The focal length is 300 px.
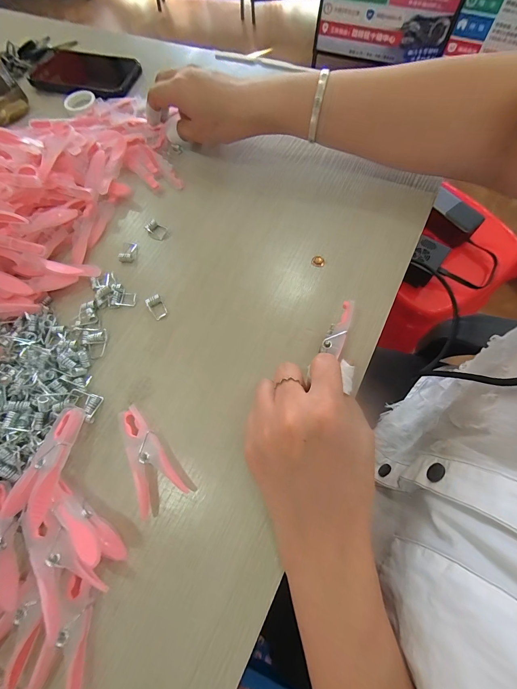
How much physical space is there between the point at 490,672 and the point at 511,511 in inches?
2.96

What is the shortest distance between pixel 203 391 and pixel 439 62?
1.025 ft

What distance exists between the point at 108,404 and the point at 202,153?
297mm

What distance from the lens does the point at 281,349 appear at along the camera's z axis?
0.843 ft

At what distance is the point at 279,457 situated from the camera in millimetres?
177

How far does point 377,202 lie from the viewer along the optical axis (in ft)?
0.974

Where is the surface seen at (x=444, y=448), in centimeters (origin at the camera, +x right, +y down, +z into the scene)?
(14.1, 7.9, 22.6)

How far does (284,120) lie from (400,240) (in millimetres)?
153

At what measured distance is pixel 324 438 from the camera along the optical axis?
0.548 ft

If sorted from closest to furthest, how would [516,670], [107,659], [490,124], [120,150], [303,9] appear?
[516,670] < [107,659] < [490,124] < [120,150] < [303,9]

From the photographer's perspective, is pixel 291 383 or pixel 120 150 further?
pixel 120 150

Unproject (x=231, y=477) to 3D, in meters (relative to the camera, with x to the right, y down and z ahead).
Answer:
(-0.020, 0.098, 0.221)

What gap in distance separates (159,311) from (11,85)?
1.343 ft

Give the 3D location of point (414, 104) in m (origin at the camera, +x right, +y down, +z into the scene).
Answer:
(0.124, -0.190, 0.236)

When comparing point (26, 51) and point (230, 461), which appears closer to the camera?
point (230, 461)

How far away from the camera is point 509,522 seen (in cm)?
16.7

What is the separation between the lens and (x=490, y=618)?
0.468ft

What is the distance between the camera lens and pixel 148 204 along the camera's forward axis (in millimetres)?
329

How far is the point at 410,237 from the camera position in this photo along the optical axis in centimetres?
28.1

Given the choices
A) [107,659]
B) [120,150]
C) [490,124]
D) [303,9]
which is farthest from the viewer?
[303,9]

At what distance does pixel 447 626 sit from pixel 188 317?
26.2 cm

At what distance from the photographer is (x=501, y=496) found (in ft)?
0.581

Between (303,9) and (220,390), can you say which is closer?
(220,390)
